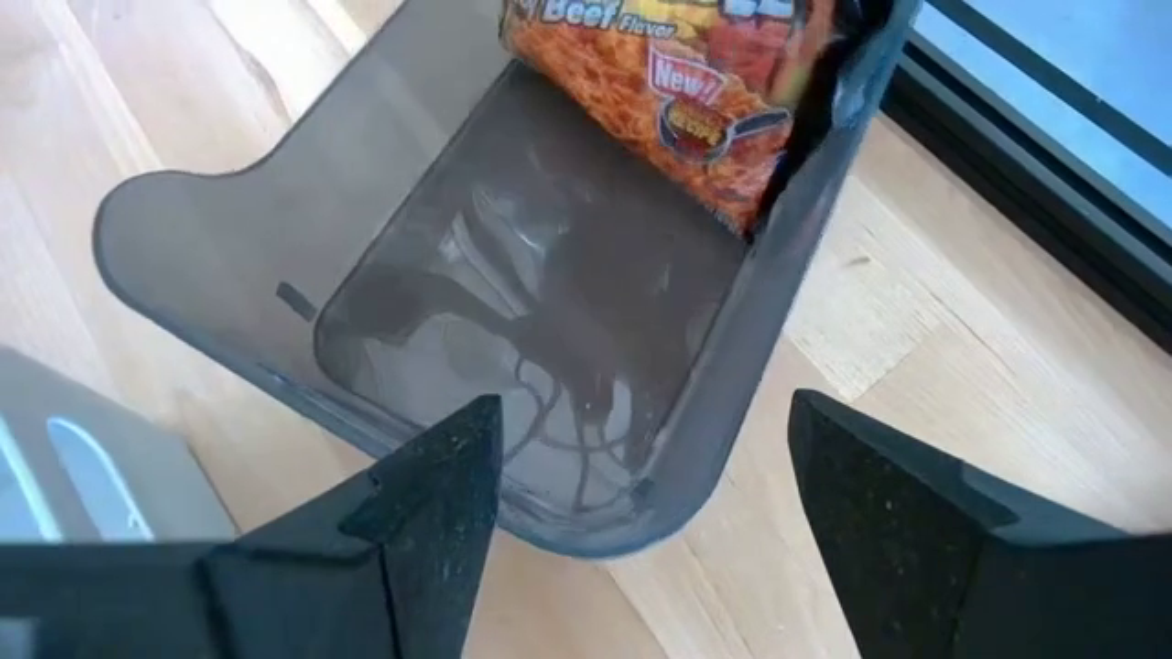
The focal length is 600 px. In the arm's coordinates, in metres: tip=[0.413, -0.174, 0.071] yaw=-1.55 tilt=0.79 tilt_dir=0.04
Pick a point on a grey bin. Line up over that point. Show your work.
Grey bin: pixel (764, 345)
Going straight down, the gripper lands at: (625, 494)
Error right in the picture ≈ 0.047 m
Error up in the picture ≈ 0.047 m
Picture right, in the arm's axes = (cos(yaw), sin(yaw)) = (cos(-1.55), sin(-1.55)) = (0.021, -1.000)
Picture up, in the arm's axes = (-sin(yaw), cos(yaw)) = (1.000, 0.021)
Move = error right × picture right + error up × picture up = 0.047 × (0.021, -1.000) + 0.047 × (1.000, 0.021) = (0.048, -0.046) m
Goal = tip + move = (0.413, -0.174) + (0.048, -0.046) = (0.461, -0.220) m
Length of the move = √(0.048² + (-0.046)²) = 0.066 m
Already lined up (within 0.02 m)? 0.066 ≥ 0.02, so no
